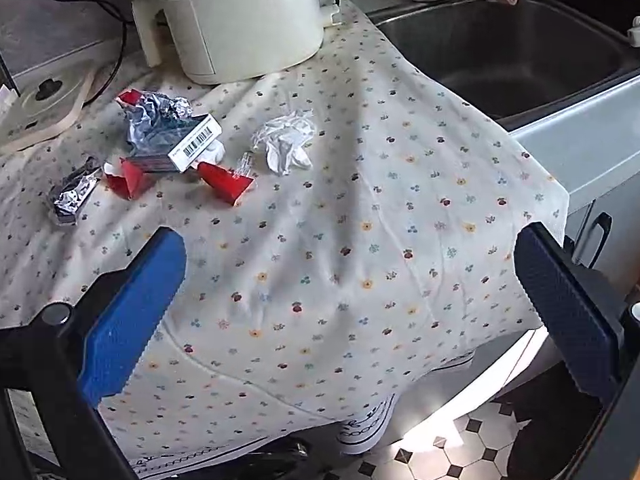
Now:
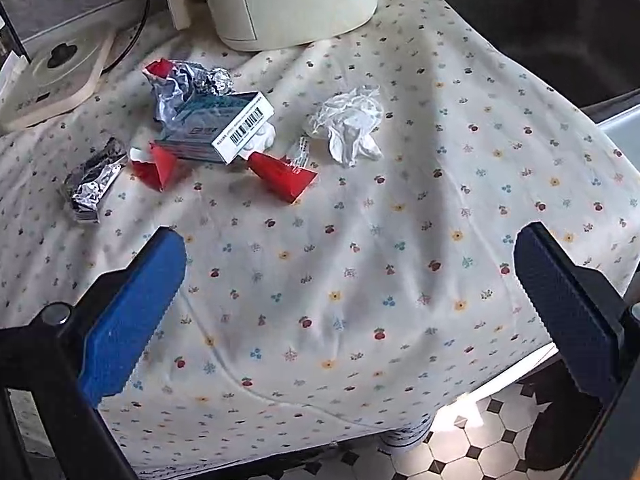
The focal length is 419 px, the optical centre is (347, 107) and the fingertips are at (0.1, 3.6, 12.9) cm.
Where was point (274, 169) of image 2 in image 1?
[219, 177]
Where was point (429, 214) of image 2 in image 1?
[345, 210]
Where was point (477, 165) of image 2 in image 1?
[390, 170]
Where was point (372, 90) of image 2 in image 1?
[307, 112]
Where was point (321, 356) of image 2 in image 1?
[248, 325]
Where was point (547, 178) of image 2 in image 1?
[454, 179]
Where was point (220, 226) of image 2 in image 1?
[176, 225]
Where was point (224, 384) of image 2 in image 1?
[171, 351]
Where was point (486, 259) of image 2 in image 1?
[391, 246]
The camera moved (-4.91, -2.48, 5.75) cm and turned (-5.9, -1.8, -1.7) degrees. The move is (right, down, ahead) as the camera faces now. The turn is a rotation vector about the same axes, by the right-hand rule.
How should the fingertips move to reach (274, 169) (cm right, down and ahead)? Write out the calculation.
Same point in image 1: (219, 177)
Lens distortion: too large to triangulate
Depth ≈ 29.7 cm
Right of the camera = (x − centre x) × depth ÷ focal length = (274 − 347) × 29.7 ÷ 419 = -5.2 cm
Down from the camera = (y − centre y) × depth ÷ focal length = (169 − 107) × 29.7 ÷ 419 = 4.4 cm
From the fingertips = (right, down, depth) − fingertips = (-5.2, 4.4, 29.7) − (0.1, 3.6, 12.9) = (-5.3, 0.8, 16.8) cm
Between the fingers? no
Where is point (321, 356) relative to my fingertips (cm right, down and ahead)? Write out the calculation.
Same point in image 1: (248, 325)
Lens distortion: large, but it has little effect on this depth
Without the rotation = (248, 325) rotated by (5.9, 1.8, 1.7) degrees = (261, 269)
Parallax in y = 269 − 356 = -87 px
Pixels from centre = 269 − 107 = 162 px
Depth = (focal length × move down − pixels from centre × move ahead) ÷ parallax = (419 × (-2.48) − 162 × 5.75) ÷ (-87) = (-1039.12 − 931.5) ÷ (-87) = -1970.62 ÷ (-87) = 22.7 cm
Right of the camera ≈ -1.6 cm
Down from the camera ≈ 15.5 cm
From the fingertips = (right, down, depth) − fingertips = (-1.6, 15.5, 22.7) − (0.1, 3.6, 12.9) = (-1.7, 11.9, 9.8) cm
Between the fingers? no
